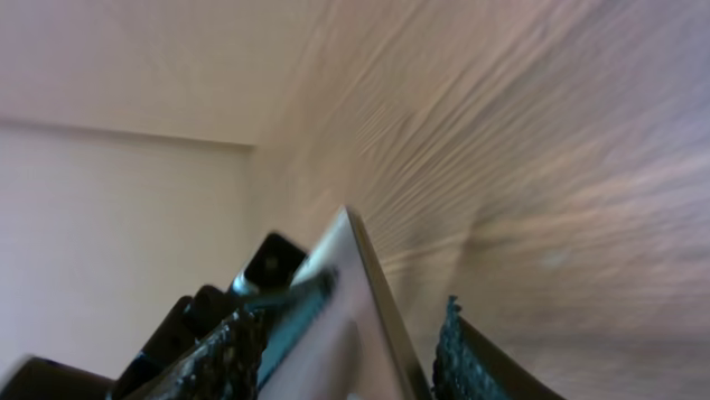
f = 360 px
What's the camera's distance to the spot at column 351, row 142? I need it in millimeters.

about 453 mm

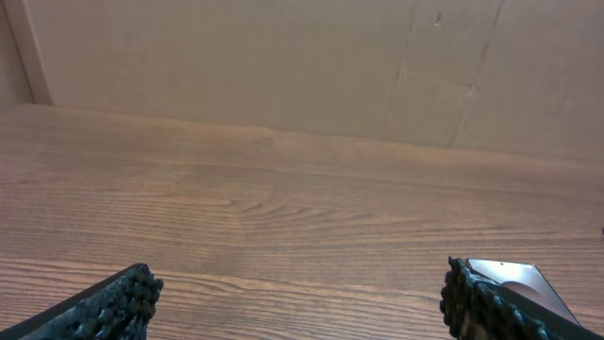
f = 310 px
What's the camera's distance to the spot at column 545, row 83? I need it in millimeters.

about 573 mm

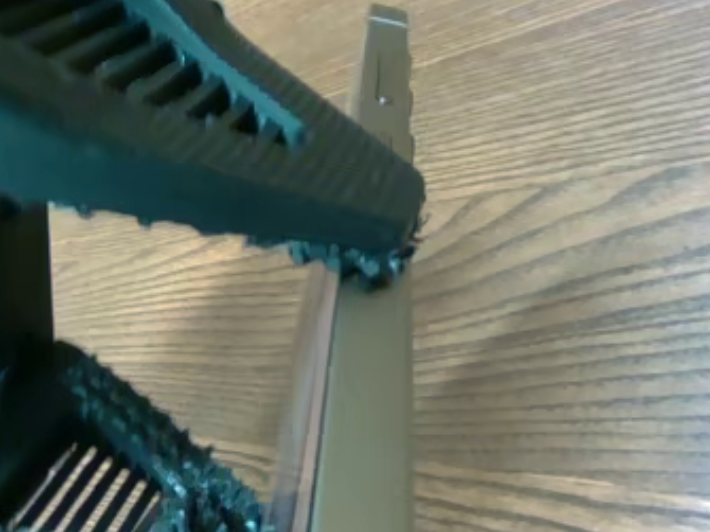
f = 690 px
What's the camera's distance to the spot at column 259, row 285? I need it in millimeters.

about 389 mm

